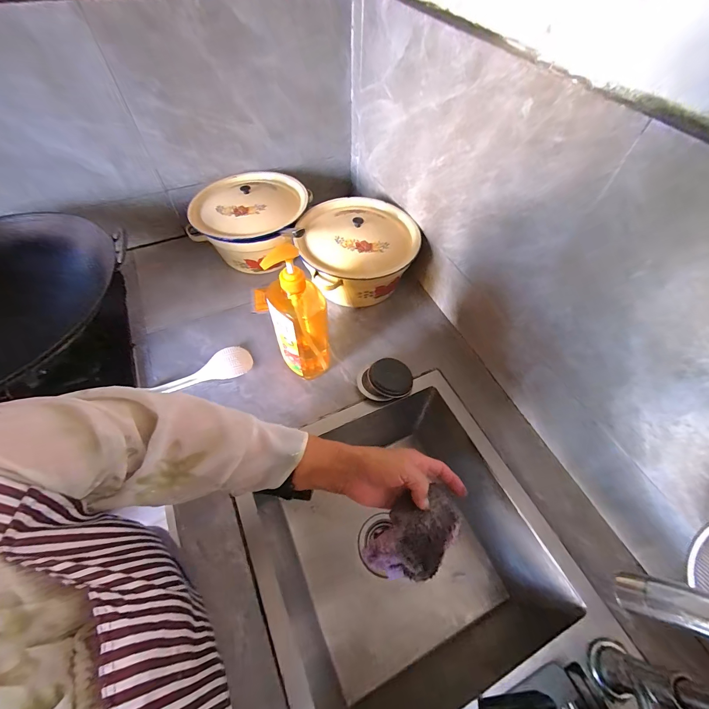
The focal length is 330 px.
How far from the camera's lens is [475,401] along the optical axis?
59.8 centimetres

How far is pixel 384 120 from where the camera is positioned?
652 millimetres

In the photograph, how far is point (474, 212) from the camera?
0.528 metres

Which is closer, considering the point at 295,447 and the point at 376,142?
the point at 295,447

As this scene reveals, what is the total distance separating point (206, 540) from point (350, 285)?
467 mm

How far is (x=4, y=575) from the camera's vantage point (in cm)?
18.8

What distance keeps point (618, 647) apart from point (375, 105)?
0.942 m

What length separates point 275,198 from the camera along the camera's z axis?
0.679 meters

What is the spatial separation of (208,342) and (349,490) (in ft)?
1.432

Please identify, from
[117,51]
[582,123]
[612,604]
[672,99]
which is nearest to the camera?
[672,99]

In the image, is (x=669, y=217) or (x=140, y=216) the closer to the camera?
(x=669, y=217)

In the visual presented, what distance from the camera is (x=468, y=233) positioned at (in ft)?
1.848

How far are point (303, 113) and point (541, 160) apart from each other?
53.2cm

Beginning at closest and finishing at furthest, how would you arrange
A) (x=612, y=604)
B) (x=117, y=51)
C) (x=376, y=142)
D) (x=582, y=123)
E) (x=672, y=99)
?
(x=672, y=99) < (x=582, y=123) < (x=612, y=604) < (x=117, y=51) < (x=376, y=142)

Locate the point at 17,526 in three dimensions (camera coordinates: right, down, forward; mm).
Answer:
(-214, 109, 209)

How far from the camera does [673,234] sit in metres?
0.310

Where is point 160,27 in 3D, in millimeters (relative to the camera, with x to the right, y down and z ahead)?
(-297, -500, 503)

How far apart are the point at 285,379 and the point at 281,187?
1.368ft

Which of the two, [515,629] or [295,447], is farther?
[515,629]

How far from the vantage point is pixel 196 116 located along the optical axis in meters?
0.621

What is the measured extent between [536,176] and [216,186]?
61.7 cm

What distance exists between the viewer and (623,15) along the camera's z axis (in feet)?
0.963

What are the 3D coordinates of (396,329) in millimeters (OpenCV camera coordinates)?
(89, -52, 697)
